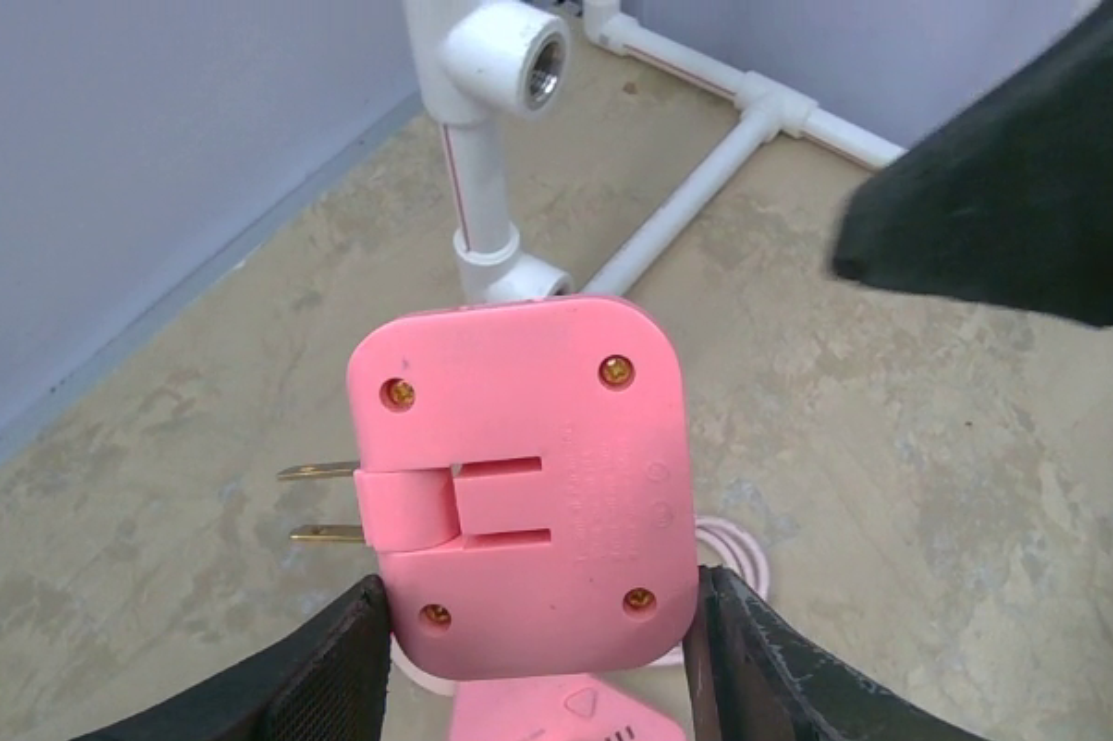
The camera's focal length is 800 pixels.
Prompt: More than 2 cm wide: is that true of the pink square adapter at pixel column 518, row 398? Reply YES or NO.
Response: YES

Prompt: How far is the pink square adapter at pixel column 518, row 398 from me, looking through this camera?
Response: Its depth is about 0.125 m.

